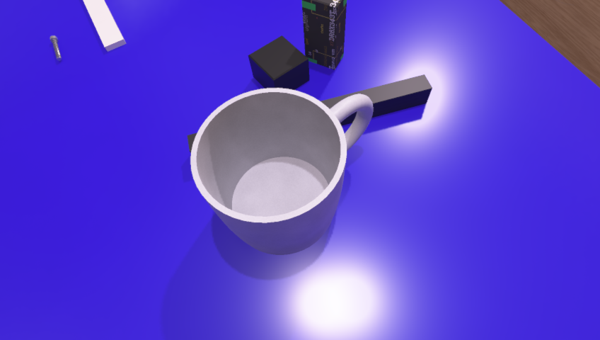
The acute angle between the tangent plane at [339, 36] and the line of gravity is 0°.
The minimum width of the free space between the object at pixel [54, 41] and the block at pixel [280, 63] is 17.8 centimeters.
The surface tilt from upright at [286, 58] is 90°.
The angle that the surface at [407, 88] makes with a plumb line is 90°.
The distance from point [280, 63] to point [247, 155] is 8.1 centimeters.
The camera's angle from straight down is 29°.
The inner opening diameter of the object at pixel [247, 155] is 7.5 centimeters.
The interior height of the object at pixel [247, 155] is 6.6 centimeters.
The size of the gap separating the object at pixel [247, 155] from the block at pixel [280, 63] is 5.0 centimeters.
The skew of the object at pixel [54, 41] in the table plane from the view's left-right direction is 63°.
